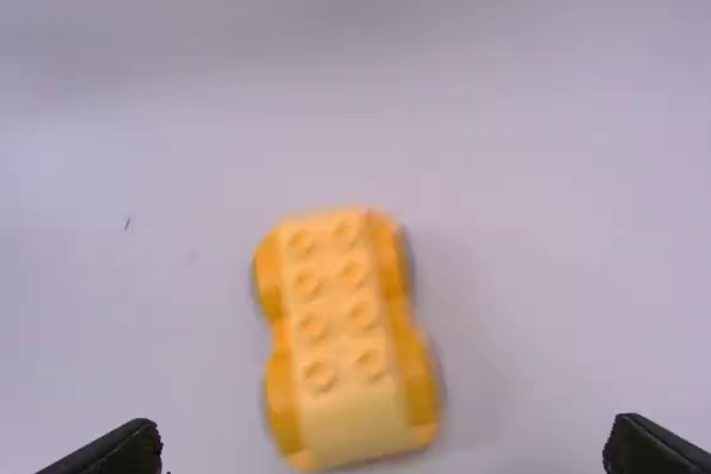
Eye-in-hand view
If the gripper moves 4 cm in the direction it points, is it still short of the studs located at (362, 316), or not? yep
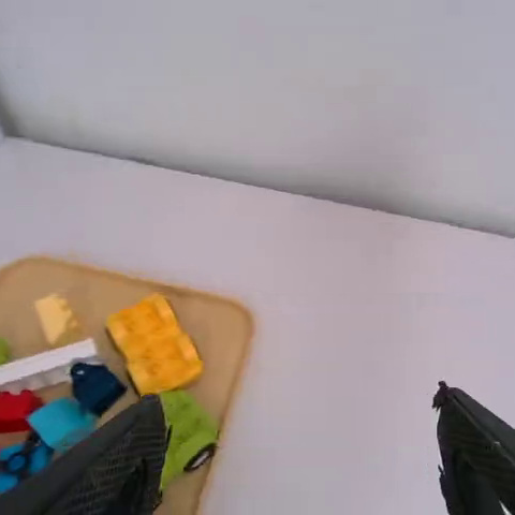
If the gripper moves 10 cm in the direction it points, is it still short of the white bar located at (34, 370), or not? yep
